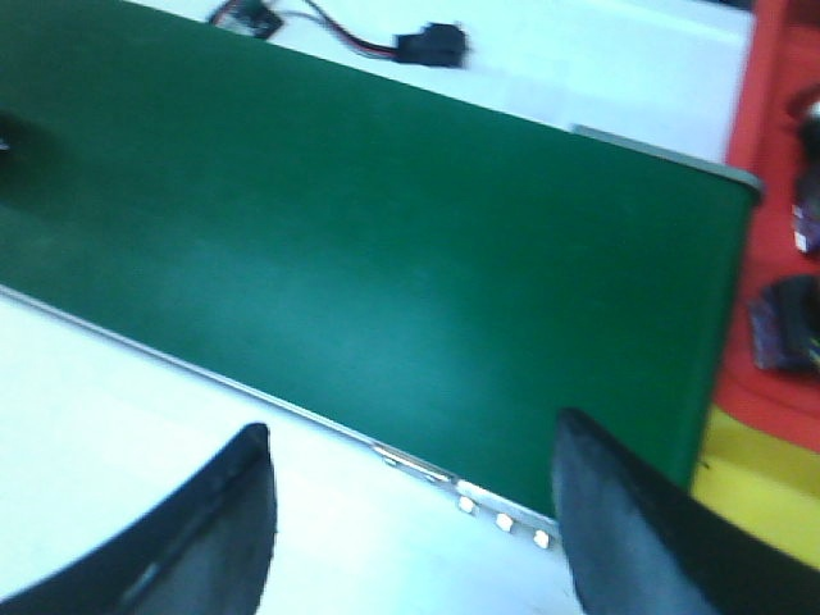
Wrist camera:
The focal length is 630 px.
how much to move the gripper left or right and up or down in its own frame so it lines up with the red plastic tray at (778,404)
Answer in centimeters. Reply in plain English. Go 15.2cm right and 6.6cm down.
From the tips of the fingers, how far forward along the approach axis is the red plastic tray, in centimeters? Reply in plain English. 13.6cm.
